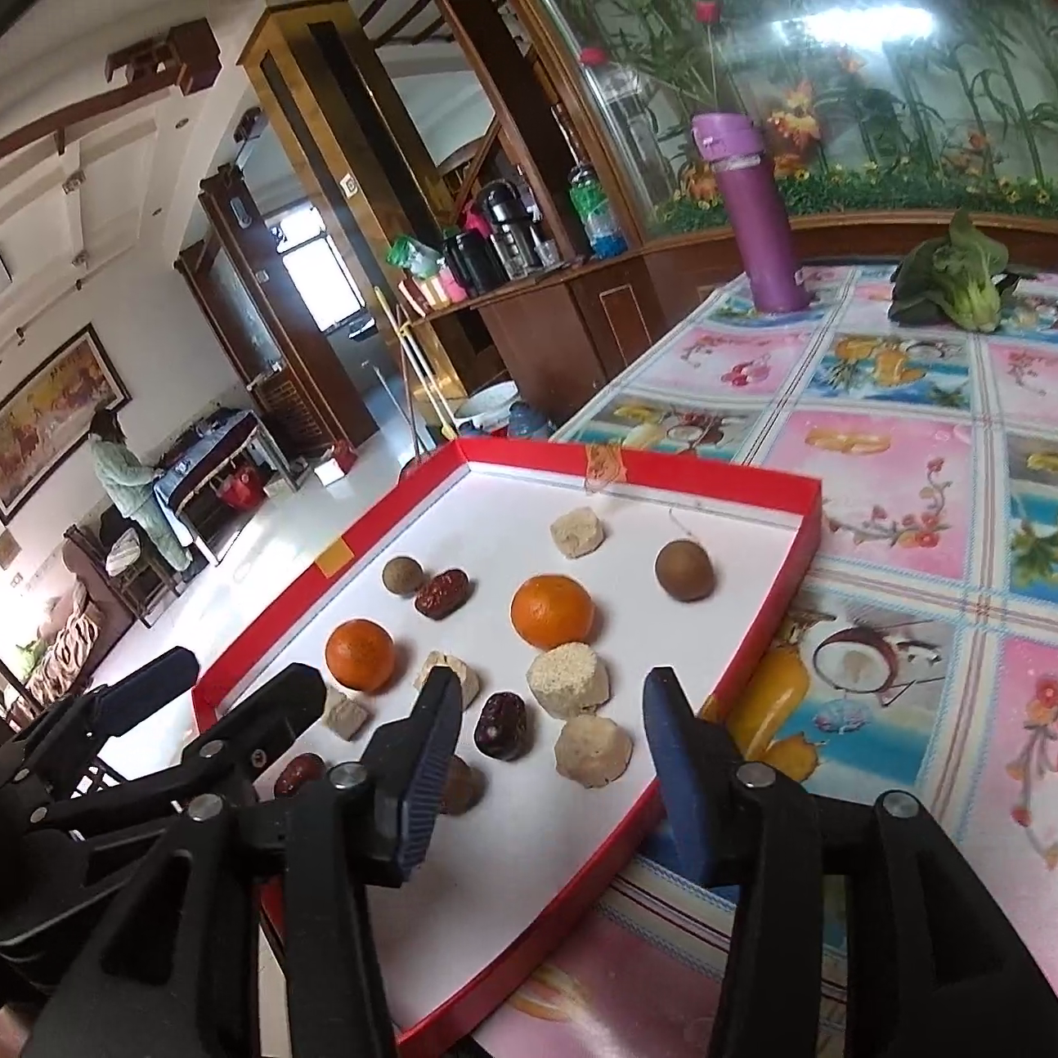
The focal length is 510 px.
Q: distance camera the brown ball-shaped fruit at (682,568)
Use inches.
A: 7.7 inches.
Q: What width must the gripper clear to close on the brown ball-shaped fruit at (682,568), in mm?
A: 22 millimetres.
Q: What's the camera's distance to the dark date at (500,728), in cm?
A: 16.8 centimetres.
